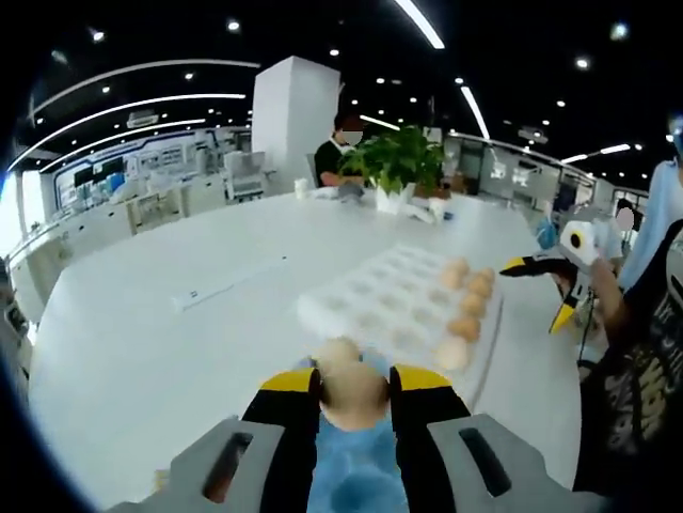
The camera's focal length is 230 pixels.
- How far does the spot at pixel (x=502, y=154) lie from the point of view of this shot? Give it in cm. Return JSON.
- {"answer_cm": 429.9}
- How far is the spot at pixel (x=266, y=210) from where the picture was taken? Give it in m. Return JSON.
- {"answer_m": 0.804}
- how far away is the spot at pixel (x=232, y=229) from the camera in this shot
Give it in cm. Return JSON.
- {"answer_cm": 60.7}
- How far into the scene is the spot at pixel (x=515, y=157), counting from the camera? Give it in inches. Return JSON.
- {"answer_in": 161.9}
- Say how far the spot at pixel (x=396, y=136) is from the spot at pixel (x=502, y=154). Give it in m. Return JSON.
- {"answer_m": 5.662}
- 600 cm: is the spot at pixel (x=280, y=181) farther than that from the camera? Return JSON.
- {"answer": false}
